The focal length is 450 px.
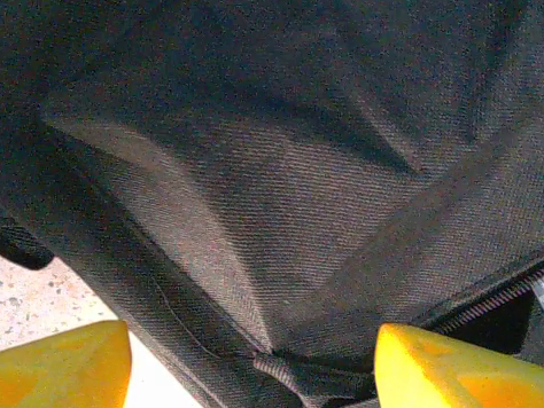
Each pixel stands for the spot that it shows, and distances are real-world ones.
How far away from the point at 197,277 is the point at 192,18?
0.293 feet

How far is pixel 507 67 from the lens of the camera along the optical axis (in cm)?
14.4

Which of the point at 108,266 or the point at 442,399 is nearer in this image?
the point at 442,399

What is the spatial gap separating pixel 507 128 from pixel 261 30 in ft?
0.28

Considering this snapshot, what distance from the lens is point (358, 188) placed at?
136 mm

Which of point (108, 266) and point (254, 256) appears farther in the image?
point (108, 266)

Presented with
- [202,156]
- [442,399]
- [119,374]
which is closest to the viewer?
[442,399]

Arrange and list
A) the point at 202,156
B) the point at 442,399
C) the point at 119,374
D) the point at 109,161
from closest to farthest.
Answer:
the point at 442,399
the point at 119,374
the point at 202,156
the point at 109,161

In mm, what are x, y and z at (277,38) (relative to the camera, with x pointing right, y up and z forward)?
(2, 50, 133)

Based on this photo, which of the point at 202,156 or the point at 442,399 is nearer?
the point at 442,399

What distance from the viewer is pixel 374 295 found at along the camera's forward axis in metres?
0.15

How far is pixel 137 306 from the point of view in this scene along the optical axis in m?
0.16

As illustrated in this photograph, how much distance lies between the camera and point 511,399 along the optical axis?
0.07 metres

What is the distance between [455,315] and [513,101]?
7.5cm

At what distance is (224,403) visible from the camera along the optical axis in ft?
0.59

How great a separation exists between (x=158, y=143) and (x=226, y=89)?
2.5cm

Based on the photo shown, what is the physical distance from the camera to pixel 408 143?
0.452 ft

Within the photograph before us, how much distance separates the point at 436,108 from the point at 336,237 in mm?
51

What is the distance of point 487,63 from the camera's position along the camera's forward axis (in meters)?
0.14

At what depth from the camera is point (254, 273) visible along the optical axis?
136 millimetres

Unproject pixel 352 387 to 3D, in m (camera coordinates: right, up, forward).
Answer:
(0.028, -0.063, 0.157)

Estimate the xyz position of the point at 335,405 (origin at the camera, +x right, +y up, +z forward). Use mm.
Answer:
(22, -69, 158)

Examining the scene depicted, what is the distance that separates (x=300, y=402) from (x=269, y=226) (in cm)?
9.3
